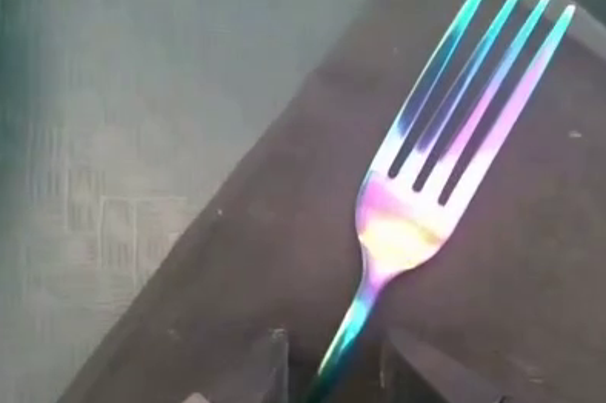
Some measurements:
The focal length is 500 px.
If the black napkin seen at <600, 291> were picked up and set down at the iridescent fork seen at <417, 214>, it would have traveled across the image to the left.
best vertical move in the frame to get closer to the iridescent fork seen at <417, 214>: up
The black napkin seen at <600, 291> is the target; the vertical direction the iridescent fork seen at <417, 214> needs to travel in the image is down.
